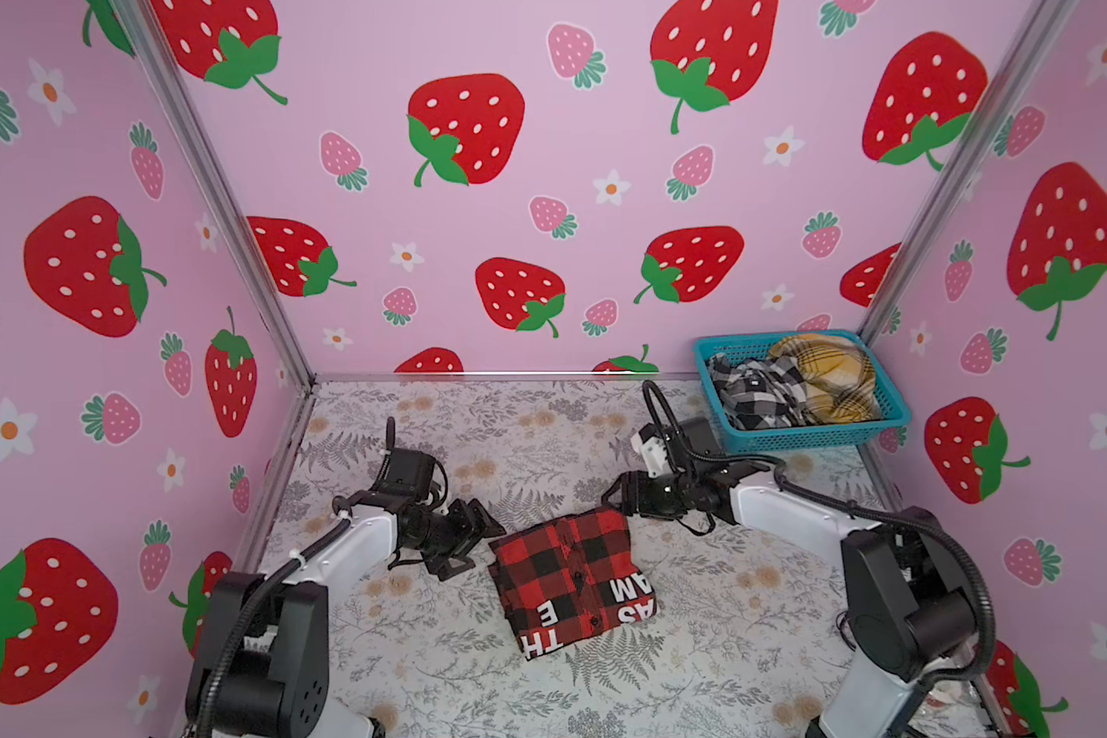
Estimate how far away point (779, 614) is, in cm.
90.4
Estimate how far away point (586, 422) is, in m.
1.16
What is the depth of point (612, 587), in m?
0.88
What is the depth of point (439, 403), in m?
1.19
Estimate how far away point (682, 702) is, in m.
0.82
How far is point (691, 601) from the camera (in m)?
0.92
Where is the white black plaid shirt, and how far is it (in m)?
(774, 382), 1.101 m
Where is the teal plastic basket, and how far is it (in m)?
(828, 387), 1.100 m
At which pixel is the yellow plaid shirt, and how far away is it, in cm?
(839, 377), 108.6 cm
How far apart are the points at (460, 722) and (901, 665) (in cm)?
57.0
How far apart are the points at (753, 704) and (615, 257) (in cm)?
78.0
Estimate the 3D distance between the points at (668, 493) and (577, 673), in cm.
30.5
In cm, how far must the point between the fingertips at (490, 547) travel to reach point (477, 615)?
11.3
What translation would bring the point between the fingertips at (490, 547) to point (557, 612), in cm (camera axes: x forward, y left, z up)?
-4.8, -10.6, -8.7
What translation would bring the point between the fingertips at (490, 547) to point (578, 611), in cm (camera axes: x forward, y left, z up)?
-4.8, -13.7, -8.6
